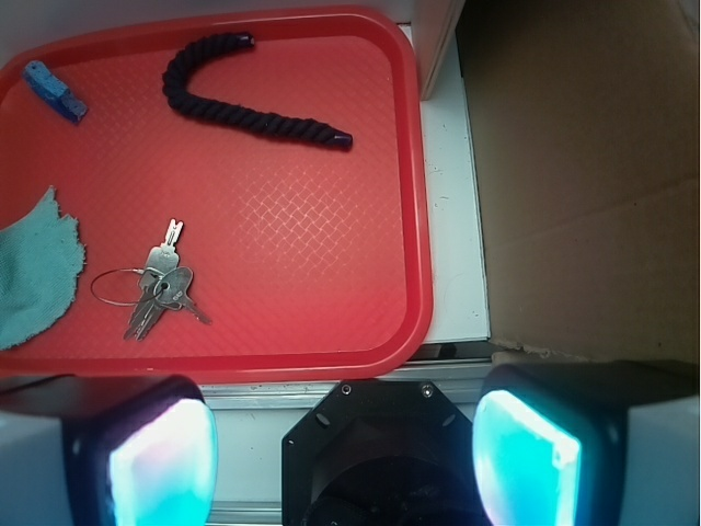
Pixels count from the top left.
**Question:** the depth at the blue sponge seen at (x=55, y=91)? Use inches.
**Answer:** Looks like 12 in.

**Question:** What's the depth of point (x=417, y=21) in this frame? Use inches.
**Answer:** 12 in, roughly.

**Question:** What's the camera depth reading for the tray seen at (x=329, y=253)? Use inches.
**Answer:** Maybe 13 in.

**Question:** How far back from the lens is point (x=192, y=145)? Use inches.
**Answer:** Looks like 13 in.

**Question:** Estimate the distance from the camera to point (x=118, y=179). Use inches.
**Answer:** The camera is 13 in from point (x=118, y=179).

**Question:** I want to know how far the tray seen at (x=329, y=253) is from the blue sponge seen at (x=55, y=91). Use inches.
**Answer:** I get 12 in.

**Question:** How far does point (x=199, y=306) lie from the point of view of this shot? Use inches.
**Answer:** Roughly 12 in.

**Question:** Depth reading at point (x=259, y=162)? Use inches.
**Answer:** Roughly 13 in from the viewpoint.

